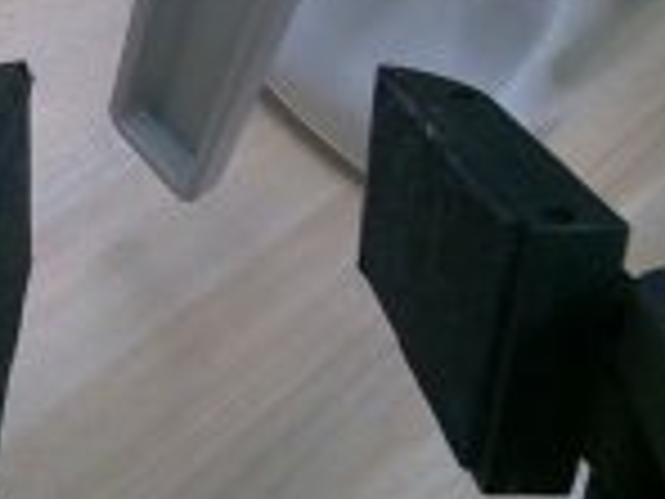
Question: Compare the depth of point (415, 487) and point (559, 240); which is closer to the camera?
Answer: point (559, 240)

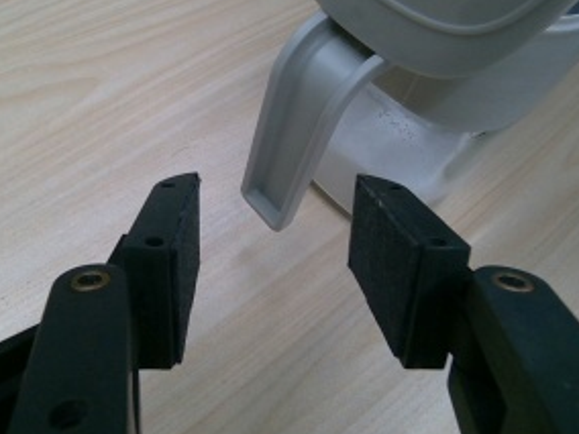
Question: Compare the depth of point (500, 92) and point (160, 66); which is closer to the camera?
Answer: point (500, 92)

